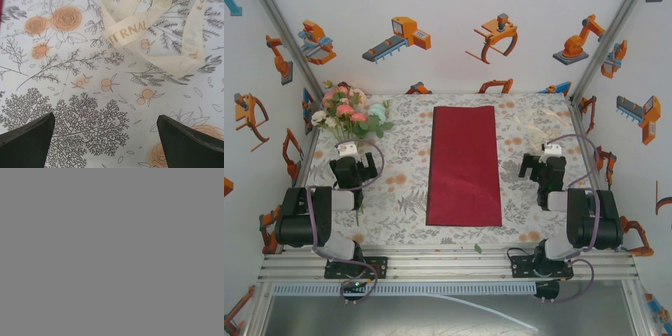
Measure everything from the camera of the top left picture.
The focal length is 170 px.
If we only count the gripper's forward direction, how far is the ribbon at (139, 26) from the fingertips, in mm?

88

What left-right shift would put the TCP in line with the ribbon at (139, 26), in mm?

right: 35

